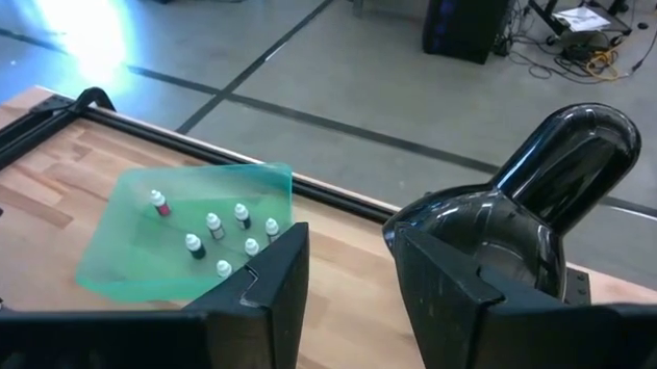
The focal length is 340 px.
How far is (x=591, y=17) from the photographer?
2566 mm

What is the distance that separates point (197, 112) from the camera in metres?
2.091

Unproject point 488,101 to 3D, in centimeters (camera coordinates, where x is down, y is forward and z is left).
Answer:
(-53.6, 217.1, -103.0)

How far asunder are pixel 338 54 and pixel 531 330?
105.74 inches

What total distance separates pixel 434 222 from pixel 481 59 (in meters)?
2.618

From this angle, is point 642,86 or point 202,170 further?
point 642,86

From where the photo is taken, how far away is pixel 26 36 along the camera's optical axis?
9.216ft

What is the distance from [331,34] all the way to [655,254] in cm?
243.6

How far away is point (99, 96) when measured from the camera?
0.694 m

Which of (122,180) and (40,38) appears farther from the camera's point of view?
(40,38)

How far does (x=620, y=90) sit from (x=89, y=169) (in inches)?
116.14

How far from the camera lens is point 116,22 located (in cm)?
296.7

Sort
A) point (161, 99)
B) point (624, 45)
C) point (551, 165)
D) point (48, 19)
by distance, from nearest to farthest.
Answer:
point (551, 165) → point (161, 99) → point (624, 45) → point (48, 19)

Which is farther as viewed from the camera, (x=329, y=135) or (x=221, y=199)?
(x=329, y=135)

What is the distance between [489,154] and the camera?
1.850 m

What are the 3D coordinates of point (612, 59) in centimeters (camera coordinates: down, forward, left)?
(-91.5, 246.5, -208.3)

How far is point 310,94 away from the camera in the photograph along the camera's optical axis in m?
2.210

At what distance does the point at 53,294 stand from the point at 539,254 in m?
0.556

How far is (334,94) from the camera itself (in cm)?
220.9

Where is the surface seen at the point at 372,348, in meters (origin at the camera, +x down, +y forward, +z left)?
(0.197, 0.405, -0.052)

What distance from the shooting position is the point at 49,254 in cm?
48.1

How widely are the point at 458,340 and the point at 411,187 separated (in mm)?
1663

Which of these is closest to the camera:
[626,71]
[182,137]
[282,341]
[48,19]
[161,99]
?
[282,341]
